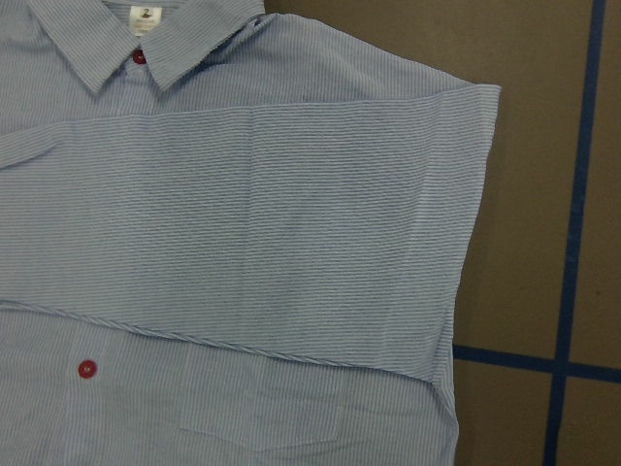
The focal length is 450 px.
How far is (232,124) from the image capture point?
0.343 meters

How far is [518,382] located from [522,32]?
264 mm

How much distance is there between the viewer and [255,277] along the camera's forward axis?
12.76 inches

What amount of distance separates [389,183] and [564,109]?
0.476 ft

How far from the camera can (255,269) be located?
32.5 centimetres

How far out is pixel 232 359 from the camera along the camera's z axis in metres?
0.317

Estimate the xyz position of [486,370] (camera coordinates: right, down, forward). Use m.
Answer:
(0.124, 0.099, 0.319)

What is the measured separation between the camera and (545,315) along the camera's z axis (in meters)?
0.322

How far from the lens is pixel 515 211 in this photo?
332 mm

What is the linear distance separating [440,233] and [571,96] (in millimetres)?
148

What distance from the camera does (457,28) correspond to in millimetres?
350

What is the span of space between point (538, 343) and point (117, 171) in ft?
1.093

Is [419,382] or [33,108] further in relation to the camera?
[33,108]

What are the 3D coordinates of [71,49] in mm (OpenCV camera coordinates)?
(-188, -142, 349)

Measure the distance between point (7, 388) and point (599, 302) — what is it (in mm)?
434

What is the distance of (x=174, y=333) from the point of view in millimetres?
320

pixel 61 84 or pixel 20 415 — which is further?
pixel 61 84

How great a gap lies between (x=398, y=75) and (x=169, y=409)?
300 millimetres

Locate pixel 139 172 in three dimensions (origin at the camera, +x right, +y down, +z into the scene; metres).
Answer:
(-0.130, -0.045, 0.339)

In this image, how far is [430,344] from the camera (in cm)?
31.8
